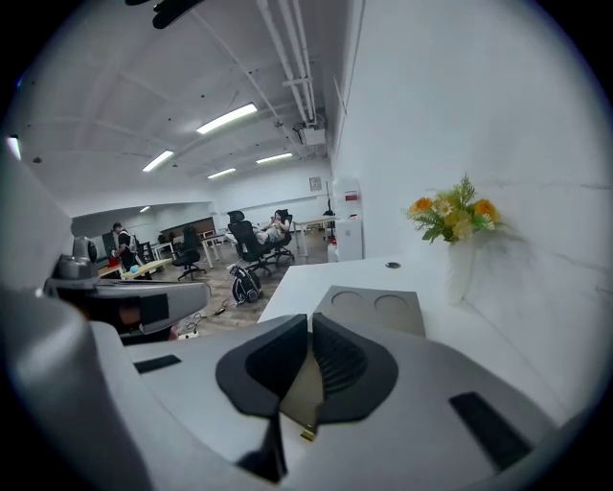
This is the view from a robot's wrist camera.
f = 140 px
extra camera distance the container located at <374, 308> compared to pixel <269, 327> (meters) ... 0.22
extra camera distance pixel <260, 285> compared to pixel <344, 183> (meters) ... 0.34
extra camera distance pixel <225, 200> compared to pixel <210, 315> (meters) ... 3.92
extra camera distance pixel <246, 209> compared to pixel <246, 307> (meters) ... 3.85
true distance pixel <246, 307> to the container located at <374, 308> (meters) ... 1.73
